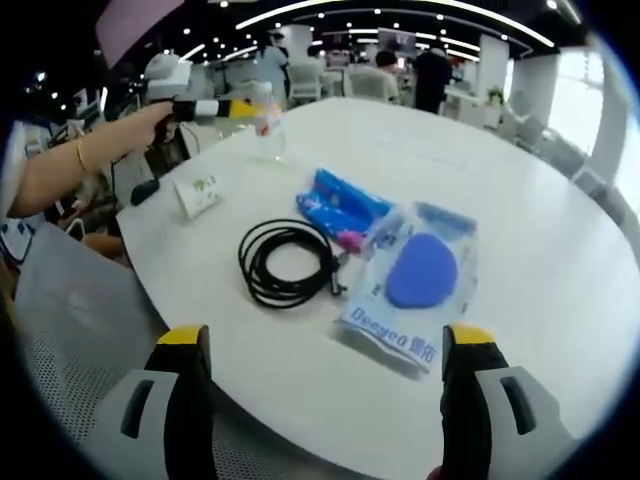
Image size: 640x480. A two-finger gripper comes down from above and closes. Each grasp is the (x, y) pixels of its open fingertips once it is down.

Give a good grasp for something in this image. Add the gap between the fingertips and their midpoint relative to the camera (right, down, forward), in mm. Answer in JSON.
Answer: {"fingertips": [[232, 262], [281, 261]], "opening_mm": 64, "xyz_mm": [-80, 30, 240]}

